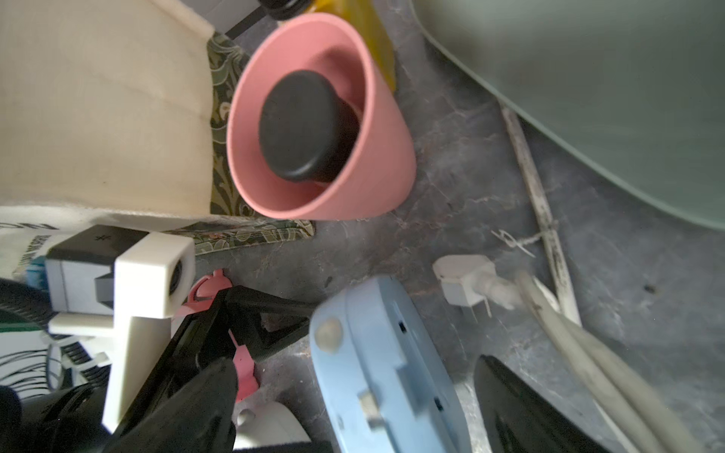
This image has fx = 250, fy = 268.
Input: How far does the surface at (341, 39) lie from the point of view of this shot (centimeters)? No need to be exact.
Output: 10 cm.
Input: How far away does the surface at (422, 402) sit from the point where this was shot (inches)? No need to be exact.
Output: The camera is 4 in from the surface at (422, 402).
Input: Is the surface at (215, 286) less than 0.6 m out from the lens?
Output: yes
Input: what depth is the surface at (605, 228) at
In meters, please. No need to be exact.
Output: 0.13 m or so.
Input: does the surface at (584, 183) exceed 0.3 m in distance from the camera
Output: no
